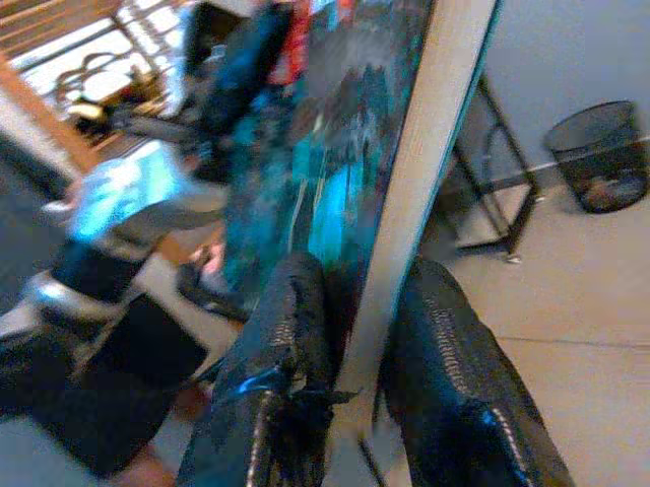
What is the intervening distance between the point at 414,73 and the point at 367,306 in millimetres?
40

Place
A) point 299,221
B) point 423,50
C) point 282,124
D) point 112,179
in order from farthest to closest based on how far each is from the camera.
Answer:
1. point 112,179
2. point 282,124
3. point 299,221
4. point 423,50

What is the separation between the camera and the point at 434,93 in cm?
6.3

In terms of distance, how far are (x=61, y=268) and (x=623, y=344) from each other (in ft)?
3.429

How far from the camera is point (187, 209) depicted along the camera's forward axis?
0.238 metres

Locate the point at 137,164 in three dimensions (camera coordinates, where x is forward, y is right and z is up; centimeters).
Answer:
(26.8, -12.5, 4.9)

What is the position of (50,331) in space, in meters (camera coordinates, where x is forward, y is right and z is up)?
(0.297, -0.203, -0.067)

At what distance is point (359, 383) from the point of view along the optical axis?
76mm

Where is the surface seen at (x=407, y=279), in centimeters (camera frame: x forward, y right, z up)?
(7.3, 1.5, -0.7)

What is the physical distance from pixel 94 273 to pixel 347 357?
28.2 cm

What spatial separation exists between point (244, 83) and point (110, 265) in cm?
19.4

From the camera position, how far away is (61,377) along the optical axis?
30.9 centimetres

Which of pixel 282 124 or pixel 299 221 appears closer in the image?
pixel 299 221

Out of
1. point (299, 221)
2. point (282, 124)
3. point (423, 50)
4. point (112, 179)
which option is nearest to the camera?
point (423, 50)

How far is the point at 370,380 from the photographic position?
0.076 m

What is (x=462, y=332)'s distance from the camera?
0.209 feet

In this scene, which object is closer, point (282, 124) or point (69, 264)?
point (282, 124)

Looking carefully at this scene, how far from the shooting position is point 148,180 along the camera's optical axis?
25.5cm

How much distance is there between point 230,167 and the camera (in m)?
0.204

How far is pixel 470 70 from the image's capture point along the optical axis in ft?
0.204

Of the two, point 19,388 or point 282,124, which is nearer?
point 282,124

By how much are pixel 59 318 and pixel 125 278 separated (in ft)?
0.177
